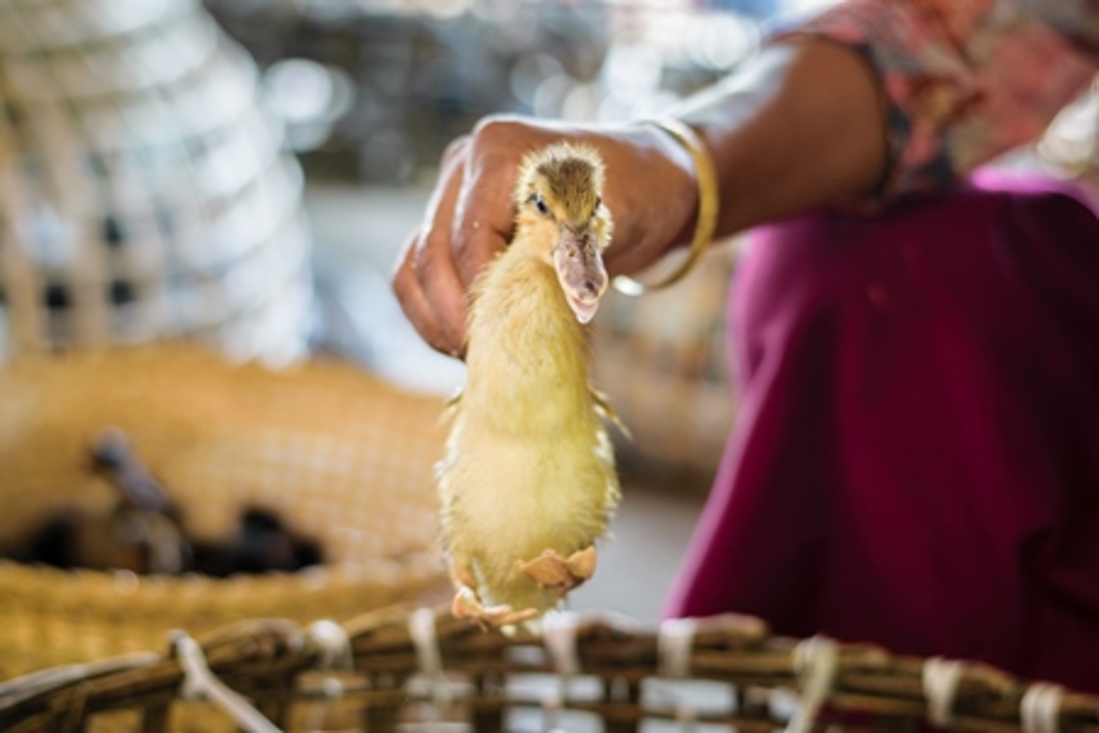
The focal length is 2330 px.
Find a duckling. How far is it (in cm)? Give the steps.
Location: (531, 406)
Endpoints: (506, 626), (560, 142)
Apparent span = √((560 - 506)² + (626 - 142)²) = 487 px
Real span ≈ 15.9 cm
Distance from the camera = focal length × real span / apparent span = 2330 × 15.9 / 487 = 76.1 cm
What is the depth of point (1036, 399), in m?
1.11
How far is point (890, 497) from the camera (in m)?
1.12
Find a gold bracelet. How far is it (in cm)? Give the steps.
Location: (704, 208)
Endpoints: (665, 287), (702, 142)
Apparent span = √((702 - 665)² + (287 - 142)²) = 150 px
Real span ≈ 6.0 cm
Distance from the camera = focal length × real span / apparent span = 2330 × 6.0 / 150 = 93.2 cm
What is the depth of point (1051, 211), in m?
1.16
